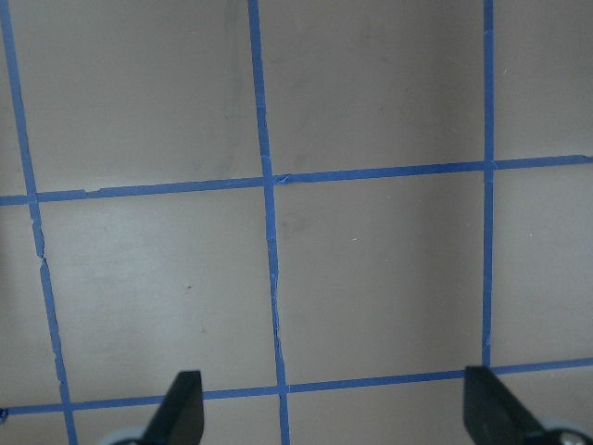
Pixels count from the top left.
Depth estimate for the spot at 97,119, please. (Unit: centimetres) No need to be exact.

43cm

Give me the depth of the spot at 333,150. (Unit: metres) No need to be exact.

0.45m

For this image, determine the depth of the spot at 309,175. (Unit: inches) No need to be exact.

18in

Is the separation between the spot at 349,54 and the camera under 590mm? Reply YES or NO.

YES

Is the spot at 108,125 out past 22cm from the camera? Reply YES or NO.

YES

